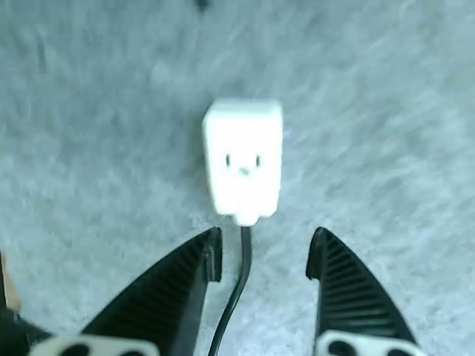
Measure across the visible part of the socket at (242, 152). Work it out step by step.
True span ~ 5.6 cm
Edge pixels: (242, 99), (242, 225)
Span in the image = 225 - 99 = 126 px
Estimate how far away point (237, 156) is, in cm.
12.8
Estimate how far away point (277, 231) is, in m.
0.175
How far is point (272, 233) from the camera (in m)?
0.176
